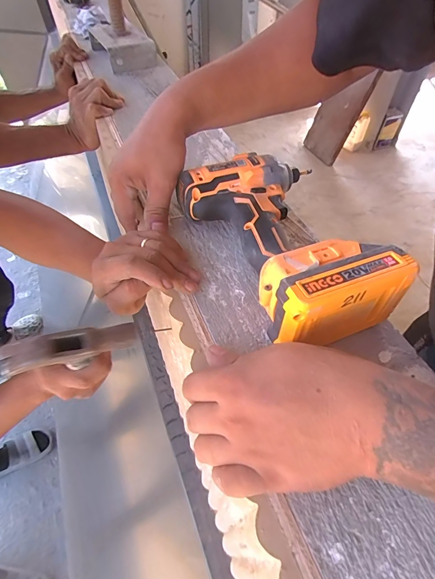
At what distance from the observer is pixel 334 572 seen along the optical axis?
0.625ft

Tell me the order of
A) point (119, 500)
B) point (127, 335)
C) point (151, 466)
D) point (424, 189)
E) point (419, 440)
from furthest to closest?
point (424, 189) → point (151, 466) → point (119, 500) → point (127, 335) → point (419, 440)

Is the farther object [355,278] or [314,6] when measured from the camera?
[314,6]

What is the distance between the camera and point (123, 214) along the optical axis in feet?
1.22

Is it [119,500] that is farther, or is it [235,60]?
[119,500]

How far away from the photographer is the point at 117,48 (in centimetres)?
65.6

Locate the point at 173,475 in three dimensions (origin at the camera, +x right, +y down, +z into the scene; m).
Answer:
(-0.193, 0.808, 1.410)

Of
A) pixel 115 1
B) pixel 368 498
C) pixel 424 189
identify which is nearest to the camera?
pixel 368 498

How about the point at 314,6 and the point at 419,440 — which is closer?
the point at 419,440

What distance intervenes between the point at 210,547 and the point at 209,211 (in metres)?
0.50

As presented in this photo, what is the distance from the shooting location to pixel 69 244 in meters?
0.41

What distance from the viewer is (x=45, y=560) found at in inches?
41.95

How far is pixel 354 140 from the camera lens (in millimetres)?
2284

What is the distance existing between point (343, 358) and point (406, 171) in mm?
2523

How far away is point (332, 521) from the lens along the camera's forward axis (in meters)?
0.21

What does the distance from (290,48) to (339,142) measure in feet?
7.13

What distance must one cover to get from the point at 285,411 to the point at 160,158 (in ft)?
0.90

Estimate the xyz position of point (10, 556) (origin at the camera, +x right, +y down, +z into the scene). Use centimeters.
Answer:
(-69.6, 89.7, 108.9)

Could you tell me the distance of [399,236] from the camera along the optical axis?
174.2 centimetres

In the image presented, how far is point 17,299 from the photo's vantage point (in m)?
1.78

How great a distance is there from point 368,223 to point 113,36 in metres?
1.54

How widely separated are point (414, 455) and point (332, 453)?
0.04 m

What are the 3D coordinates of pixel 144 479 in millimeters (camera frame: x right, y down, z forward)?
(-307, 799, 1360)
